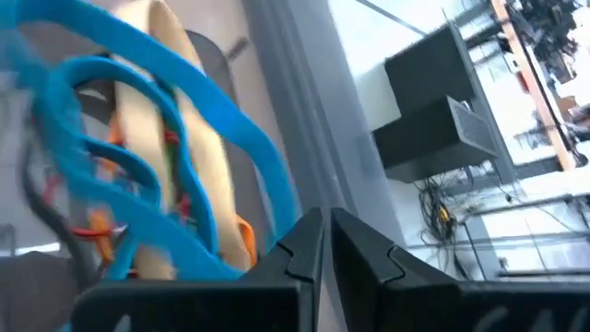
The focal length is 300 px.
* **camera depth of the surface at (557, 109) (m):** 1.8
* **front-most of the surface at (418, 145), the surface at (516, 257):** surface at (418, 145)
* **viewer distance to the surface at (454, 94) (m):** 2.0
